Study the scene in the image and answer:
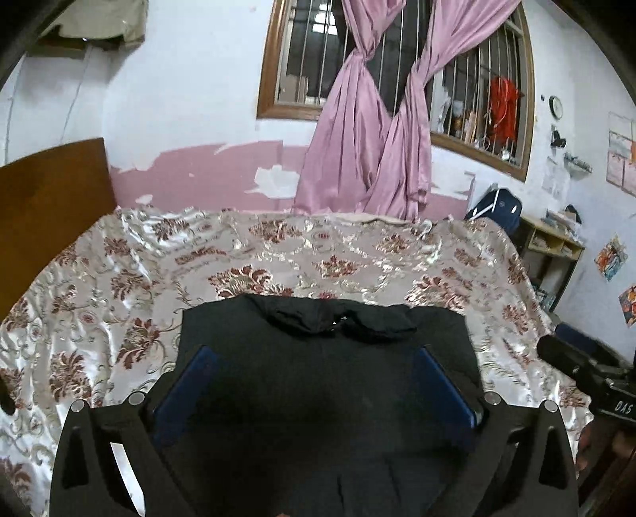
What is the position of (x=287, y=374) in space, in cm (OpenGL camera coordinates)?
(-3.4, -12.8, -30.0)

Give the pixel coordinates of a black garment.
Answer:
(318,381)

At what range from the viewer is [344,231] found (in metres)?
0.919

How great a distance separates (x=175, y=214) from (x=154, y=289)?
512mm

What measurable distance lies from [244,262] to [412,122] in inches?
39.94

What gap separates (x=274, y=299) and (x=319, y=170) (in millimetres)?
830

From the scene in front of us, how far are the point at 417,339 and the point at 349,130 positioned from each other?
37.33 inches

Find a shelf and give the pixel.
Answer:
[552, 247]

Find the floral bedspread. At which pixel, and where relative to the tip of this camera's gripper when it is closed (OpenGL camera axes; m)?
(278,254), offset (-0.101, 0.097, -0.555)

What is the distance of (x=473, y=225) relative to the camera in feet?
3.468

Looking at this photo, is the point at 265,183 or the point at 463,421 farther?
the point at 265,183

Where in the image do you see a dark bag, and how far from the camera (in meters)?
[496,209], 1.051 meters

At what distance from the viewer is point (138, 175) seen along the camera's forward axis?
0.966 meters

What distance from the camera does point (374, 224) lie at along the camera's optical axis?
108.9 centimetres

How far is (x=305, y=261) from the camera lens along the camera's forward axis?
2.288 feet

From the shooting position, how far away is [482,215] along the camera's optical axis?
111.7 cm

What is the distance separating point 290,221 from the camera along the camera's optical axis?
0.912 meters

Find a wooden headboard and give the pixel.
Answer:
(52, 207)

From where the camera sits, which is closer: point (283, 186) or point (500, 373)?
point (500, 373)

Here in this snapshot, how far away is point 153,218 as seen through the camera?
0.863 meters

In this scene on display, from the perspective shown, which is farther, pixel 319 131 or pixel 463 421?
pixel 319 131

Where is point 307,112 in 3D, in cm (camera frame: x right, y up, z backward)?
(-2.8, 74.7, -93.7)
